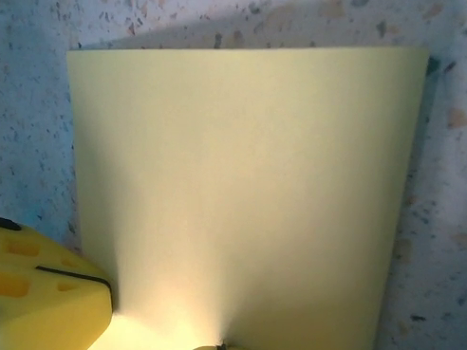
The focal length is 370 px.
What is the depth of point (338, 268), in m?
0.068
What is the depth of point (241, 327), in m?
0.087
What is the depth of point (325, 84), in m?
0.061
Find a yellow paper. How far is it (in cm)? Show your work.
Position in the image: (241, 174)
Edges: (248, 50), (250, 349)
Size in pixels = √((250 - 248)² + (349 - 50)²) = 299 px
Real size ≈ 6.4 cm
Depth = focal length · real size / size in pixels = 370 · 6.4 / 299 = 7.9 cm
